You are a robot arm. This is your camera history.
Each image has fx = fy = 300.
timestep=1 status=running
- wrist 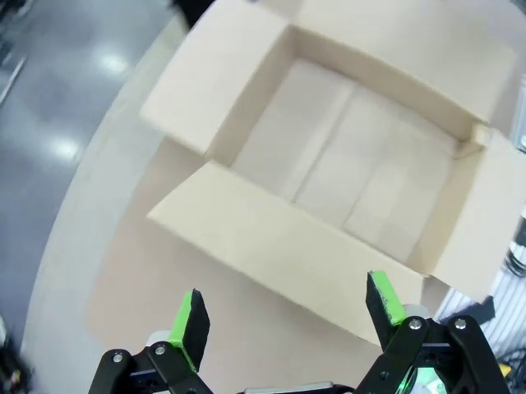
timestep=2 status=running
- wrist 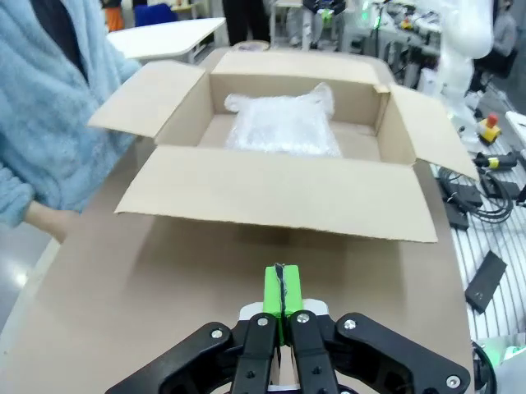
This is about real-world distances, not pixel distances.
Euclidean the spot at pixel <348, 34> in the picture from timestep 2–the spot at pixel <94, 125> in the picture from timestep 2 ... 2.131 m.
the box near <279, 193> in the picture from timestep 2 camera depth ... 0.310 m.
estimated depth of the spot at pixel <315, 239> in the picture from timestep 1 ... 0.365 m.
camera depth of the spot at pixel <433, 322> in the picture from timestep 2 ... 0.315 m.
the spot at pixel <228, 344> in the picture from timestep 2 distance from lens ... 0.098 m.
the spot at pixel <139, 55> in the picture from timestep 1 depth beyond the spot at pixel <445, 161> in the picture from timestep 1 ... 1.104 m.
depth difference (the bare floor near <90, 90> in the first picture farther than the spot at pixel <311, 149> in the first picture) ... 1.106 m.
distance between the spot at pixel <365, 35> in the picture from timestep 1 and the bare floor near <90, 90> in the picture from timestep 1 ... 1.860 m.
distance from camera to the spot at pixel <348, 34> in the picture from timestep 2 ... 1.907 m.
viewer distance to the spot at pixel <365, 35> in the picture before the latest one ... 0.390 m.
